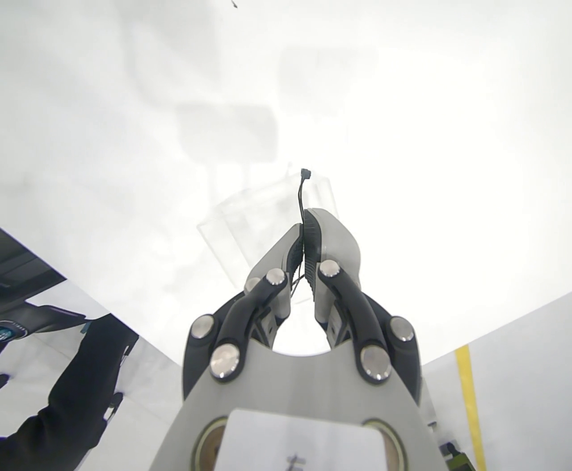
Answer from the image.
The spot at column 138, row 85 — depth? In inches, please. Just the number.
5.2

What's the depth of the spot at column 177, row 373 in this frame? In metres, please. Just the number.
1.058

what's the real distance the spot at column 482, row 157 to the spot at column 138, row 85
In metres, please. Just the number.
0.280

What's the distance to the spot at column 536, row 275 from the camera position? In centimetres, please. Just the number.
25.1

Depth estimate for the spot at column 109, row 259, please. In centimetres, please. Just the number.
17.2

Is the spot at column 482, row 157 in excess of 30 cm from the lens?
No

